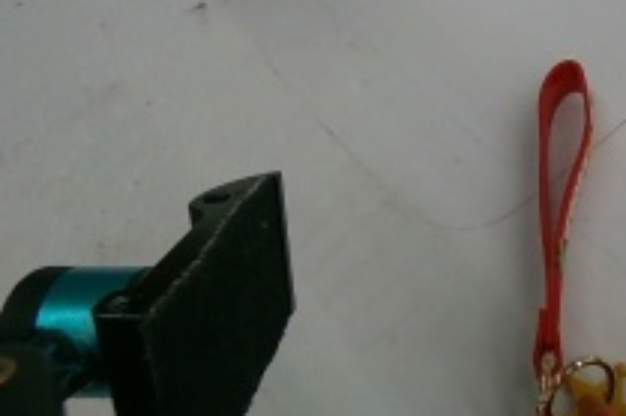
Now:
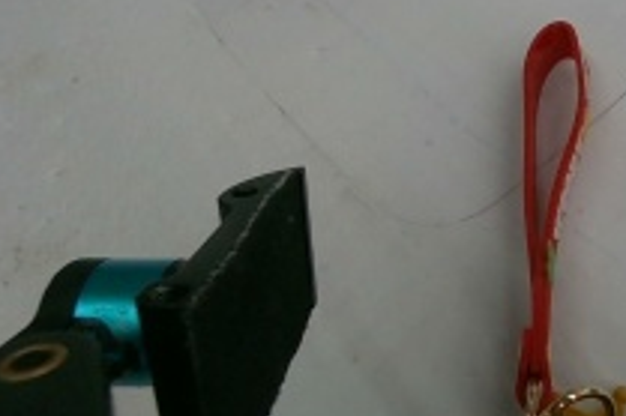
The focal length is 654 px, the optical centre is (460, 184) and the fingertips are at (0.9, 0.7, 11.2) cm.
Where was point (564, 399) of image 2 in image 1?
[572, 366]
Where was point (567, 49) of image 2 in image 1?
[575, 83]
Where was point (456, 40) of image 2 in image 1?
[480, 75]
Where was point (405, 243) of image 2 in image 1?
[436, 244]
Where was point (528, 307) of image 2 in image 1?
[543, 293]
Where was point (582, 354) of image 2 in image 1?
[587, 337]
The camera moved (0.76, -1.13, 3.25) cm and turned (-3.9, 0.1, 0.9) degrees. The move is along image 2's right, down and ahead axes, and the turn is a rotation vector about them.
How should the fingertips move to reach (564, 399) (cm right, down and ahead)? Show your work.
Match in image 1: (572, 366)
Lens distortion: small
Corrected for the turn = (572, 366) rotated by (3.9, -0.1, -0.9) degrees = (571, 317)
Shift in y = 317 - 399 = -82 px
Pixels from centre = 317 - 184 = 133 px
Depth = (focal length × move down - pixels from centre × move ahead) / shift = (654 × (-1.13) - 133 × 3.25) / (-82) = (-739.02 - 432.25) / (-82) = -1171.27 / (-82) = 14.3 cm
Right of the camera = (x - centre x) × depth / focal length = (564 - 460) × 14.3 / 654 = 2.3 cm
Down from the camera = (y - centre y) × depth / focal length = (399 - 184) × 14.3 / 654 = 4.7 cm
Offset = (right, down, depth) - fingertips = (2.3, 4.7, 14.3) - (0.9, 0.7, 11.2) = (1.4, 4.0, 3.1) cm
Between the fingers? no
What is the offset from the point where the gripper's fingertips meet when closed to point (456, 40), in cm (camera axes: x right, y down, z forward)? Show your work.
Match in image 1: (480, 75)
Lens distortion: small
Corrected for the turn = (480, 75) rotated by (3.9, -0.1, -0.9) degrees = (477, 28)
Shift in x = 477 - 456 = 21 px
Pixels from centre = 477 - 460 = 17 px
Depth = (focal length × move right - pixels from centre × move ahead) / shift = (654 × 0.76 - 17 × 3.25) / 21 = (497.04 - 55.25) / 21 = 441.79 / 21 = 21.0 cm
Right of the camera = (x - centre x) × depth / focal length = (456 - 460) × 21.0 / 654 = -0.1 cm
Down from the camera = (y - centre y) × depth / focal length = (40 - 184) × 21.0 / 654 = -4.6 cm
Offset = (right, down, depth) - fingertips = (-0.1, -4.6, 21.0) - (0.9, 0.7, 11.2) = (-1.0, -5.3, 9.8) cm
Between the fingers? no
